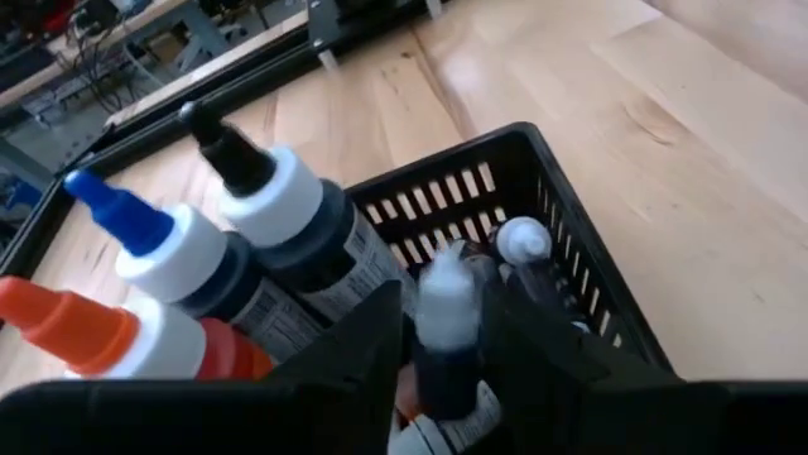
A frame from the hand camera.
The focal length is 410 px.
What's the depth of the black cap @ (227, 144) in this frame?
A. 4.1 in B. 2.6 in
A
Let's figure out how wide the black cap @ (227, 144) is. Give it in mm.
11 mm
